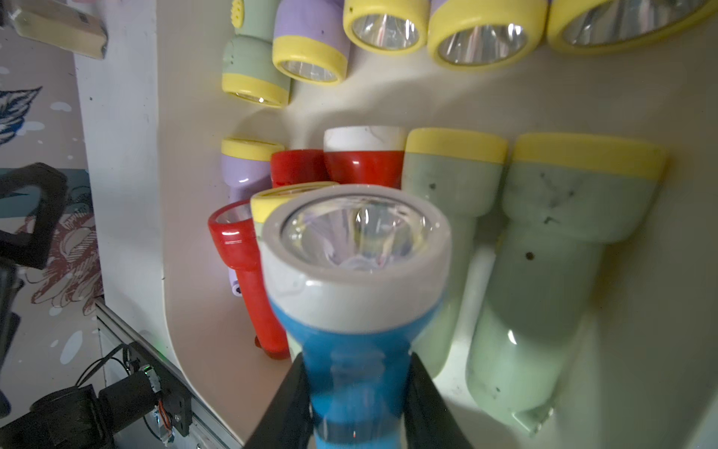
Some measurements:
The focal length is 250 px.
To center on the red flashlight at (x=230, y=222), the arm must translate left.
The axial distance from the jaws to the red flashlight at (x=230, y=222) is 8.5 cm.
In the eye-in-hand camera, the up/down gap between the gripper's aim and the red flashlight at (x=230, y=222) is 1.4 cm up.
